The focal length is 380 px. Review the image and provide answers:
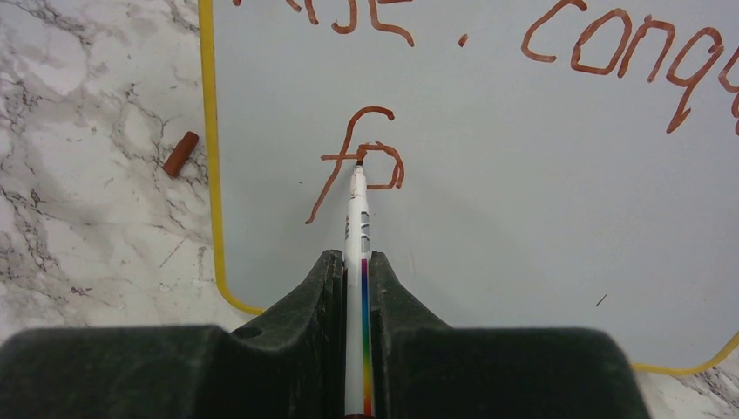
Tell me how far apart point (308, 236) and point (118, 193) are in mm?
184

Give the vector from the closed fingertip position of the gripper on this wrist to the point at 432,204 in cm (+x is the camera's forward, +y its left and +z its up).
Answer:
(6.1, -3.9, 2.4)

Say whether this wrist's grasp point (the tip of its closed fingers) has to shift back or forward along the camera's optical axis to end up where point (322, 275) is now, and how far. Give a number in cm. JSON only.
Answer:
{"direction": "back", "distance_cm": 3.9}

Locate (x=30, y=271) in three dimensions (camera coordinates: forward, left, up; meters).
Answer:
(0.271, 0.249, -0.042)

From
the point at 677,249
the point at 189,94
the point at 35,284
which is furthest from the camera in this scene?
the point at 189,94

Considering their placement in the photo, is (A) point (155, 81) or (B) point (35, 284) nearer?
(B) point (35, 284)

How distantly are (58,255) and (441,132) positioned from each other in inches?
11.48

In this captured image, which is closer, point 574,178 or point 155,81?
point 574,178

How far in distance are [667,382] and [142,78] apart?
514 mm

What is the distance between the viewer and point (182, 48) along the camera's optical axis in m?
0.359

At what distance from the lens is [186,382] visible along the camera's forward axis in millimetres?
32

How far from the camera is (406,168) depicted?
0.657 feet

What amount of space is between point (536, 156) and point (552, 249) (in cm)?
6.0

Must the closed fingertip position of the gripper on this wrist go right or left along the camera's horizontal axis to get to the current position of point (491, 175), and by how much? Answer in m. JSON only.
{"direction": "right", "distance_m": 0.068}

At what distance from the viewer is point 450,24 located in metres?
0.164

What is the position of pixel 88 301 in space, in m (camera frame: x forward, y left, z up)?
(0.268, 0.204, -0.063)

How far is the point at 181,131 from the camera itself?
32.6cm

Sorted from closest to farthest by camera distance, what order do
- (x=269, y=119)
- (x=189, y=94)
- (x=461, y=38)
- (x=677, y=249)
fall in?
1. (x=461, y=38)
2. (x=269, y=119)
3. (x=677, y=249)
4. (x=189, y=94)

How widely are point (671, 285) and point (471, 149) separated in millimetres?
156

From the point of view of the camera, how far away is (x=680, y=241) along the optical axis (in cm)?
21.2

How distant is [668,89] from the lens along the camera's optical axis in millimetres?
173

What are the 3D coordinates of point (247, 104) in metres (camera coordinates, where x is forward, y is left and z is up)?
(0.186, 0.062, 0.054)

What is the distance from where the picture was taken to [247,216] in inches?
8.61

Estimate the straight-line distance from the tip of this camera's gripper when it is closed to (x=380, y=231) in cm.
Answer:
7.3

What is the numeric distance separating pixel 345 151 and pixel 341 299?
0.115 meters

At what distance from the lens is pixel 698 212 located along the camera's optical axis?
0.203 meters

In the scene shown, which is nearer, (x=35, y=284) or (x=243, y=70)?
(x=243, y=70)
